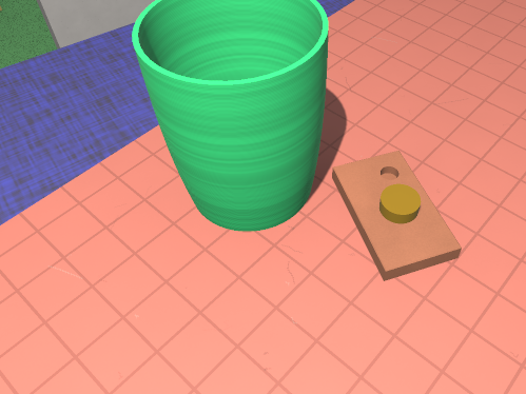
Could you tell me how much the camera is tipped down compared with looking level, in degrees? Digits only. 50
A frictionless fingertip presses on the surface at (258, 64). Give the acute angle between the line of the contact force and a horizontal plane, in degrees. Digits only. 3
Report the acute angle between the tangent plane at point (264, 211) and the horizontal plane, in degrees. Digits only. 83
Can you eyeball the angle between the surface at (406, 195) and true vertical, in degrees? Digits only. 90
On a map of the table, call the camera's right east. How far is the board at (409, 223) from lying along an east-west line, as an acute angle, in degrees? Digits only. 74
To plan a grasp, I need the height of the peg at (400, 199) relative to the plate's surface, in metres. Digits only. 0.007
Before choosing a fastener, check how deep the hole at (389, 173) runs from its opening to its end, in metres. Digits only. 0.005
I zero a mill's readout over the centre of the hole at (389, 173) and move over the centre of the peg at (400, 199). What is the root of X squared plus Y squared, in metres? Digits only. 0.024
